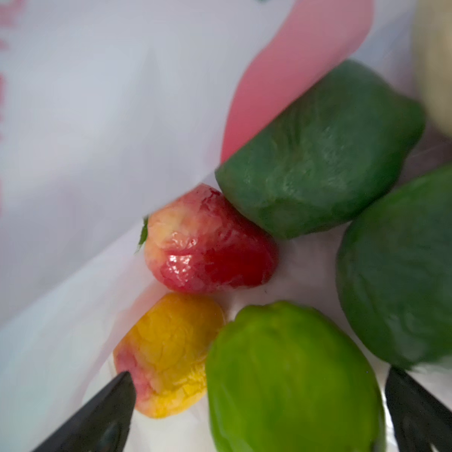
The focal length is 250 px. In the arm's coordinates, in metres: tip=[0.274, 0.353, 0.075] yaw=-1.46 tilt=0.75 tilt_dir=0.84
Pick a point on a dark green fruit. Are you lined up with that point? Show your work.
Dark green fruit: at (321, 162)
Where the gripper would land if it went straight down: (252, 381)
Gap right in the image ≈ 0.026 m
Gap up in the image ≈ 0.074 m
Image right, in the arm's axes = (cos(yaw), sin(yaw)) = (cos(-1.46), sin(-1.46)) = (0.111, -0.994)
Image up, in the arm's axes = (-sin(yaw), cos(yaw)) = (0.994, 0.111)
Move = gap right · image right + gap up · image up = 0.026 · (0.111, -0.994) + 0.074 · (0.994, 0.111) = (0.076, -0.018) m
Target = tip + move = (0.274, 0.353) + (0.076, -0.018) = (0.350, 0.335) m
Distance to move = √(0.076² + (-0.018)²) = 0.078 m
Lined up (within 0.02 m)? 0.078 ≥ 0.02, so no
